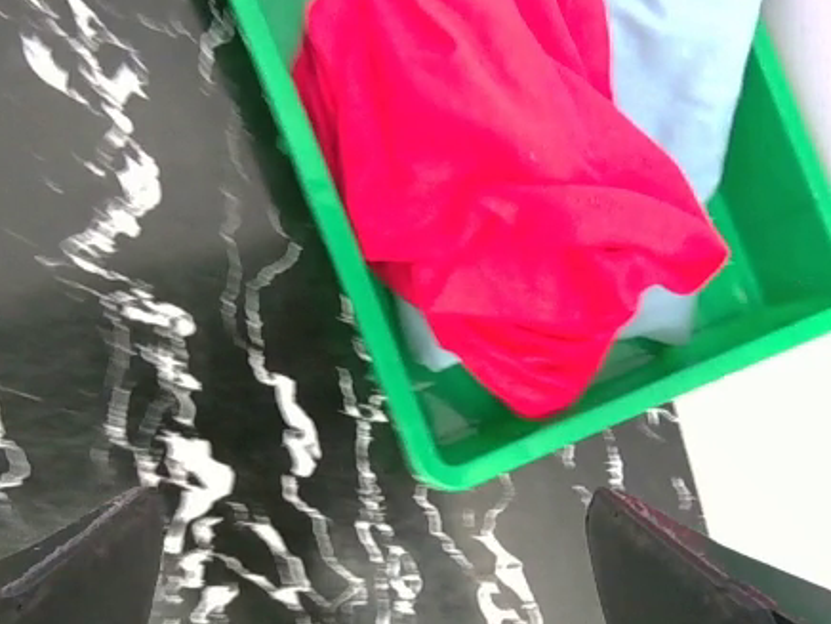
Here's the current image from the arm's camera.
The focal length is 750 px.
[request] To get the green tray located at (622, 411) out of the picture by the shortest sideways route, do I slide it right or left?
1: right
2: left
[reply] 1
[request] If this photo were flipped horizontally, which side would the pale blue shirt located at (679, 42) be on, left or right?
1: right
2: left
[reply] 2
